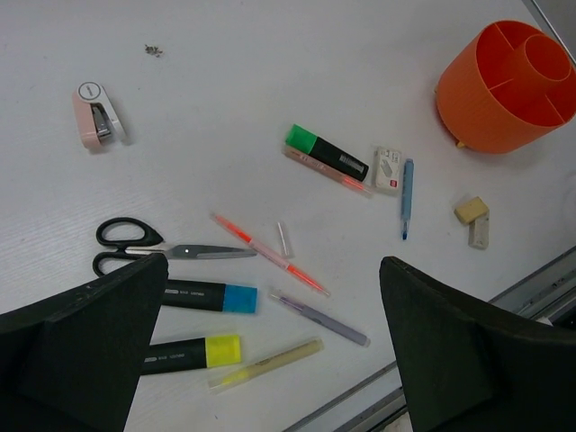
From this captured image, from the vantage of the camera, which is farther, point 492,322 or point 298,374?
point 298,374

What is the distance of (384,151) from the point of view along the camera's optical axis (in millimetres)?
428

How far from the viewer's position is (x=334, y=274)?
1.274 feet

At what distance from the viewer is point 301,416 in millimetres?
342

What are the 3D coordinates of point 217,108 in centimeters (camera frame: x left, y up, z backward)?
(7.8, 13.2, -41.0)

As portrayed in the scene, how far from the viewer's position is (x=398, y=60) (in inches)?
19.38

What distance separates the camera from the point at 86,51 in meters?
0.392

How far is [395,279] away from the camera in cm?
12.9

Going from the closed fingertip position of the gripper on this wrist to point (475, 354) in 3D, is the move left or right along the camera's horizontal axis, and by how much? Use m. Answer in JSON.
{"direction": "right", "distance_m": 0.047}

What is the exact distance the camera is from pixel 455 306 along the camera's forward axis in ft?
0.293

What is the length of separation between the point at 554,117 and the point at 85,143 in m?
0.521

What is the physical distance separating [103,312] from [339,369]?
313 millimetres

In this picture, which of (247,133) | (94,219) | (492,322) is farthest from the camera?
(247,133)

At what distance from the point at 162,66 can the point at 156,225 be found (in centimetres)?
19.3

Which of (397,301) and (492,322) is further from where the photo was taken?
(397,301)

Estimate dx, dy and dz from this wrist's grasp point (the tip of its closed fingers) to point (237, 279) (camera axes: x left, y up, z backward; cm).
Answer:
(4.3, -4.3, -21.4)

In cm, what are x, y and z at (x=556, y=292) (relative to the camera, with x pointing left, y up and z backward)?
(-35.4, -9.2, -45.2)

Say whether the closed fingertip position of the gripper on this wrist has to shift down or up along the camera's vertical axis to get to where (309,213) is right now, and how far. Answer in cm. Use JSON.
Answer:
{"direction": "up", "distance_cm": 2.6}

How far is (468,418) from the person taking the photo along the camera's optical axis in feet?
0.260

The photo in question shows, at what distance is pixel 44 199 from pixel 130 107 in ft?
0.428

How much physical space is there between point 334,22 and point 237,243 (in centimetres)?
34.0

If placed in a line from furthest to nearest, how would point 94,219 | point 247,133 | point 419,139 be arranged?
point 419,139
point 247,133
point 94,219

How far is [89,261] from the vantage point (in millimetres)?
336

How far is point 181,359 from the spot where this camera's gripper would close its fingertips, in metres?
0.220

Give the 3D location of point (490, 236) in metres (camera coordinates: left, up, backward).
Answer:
(-0.264, -0.019, -0.448)

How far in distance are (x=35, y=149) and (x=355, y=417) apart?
0.423m

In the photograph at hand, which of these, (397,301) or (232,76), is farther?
(232,76)
